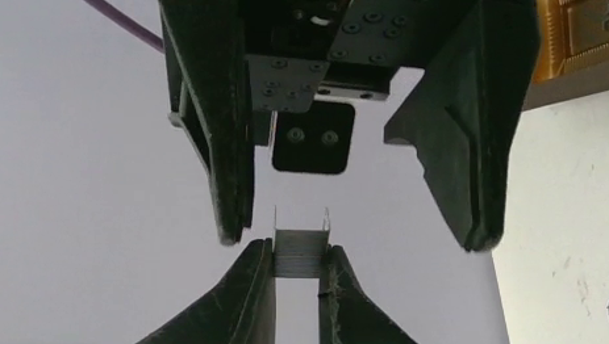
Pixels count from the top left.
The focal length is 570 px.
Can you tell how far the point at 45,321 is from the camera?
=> 69.2 cm
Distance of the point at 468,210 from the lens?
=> 15.9 cm
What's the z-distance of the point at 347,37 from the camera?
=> 20.2 cm
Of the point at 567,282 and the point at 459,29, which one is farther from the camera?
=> The point at 567,282
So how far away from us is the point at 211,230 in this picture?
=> 74.3 cm
